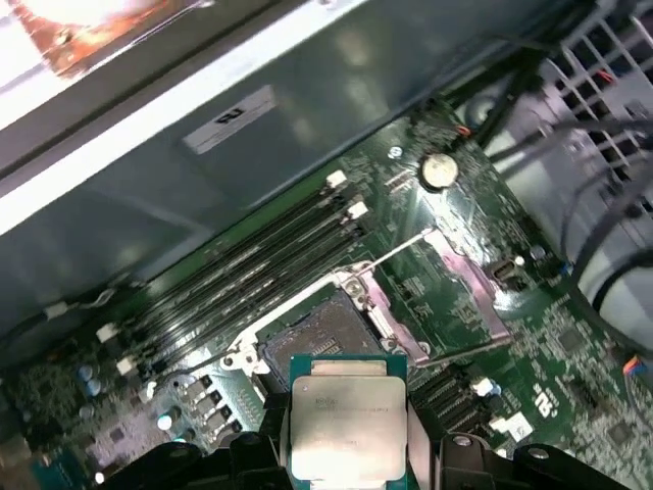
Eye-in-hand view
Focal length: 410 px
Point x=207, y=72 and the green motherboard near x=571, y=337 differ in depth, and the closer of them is point x=207, y=72.
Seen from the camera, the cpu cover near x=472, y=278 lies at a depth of 0.232 m.
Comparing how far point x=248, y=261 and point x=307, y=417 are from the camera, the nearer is point x=307, y=417.
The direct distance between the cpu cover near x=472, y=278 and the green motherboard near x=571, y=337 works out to 0.066 m.
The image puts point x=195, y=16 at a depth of 0.085 m.
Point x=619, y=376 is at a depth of 0.229 m.
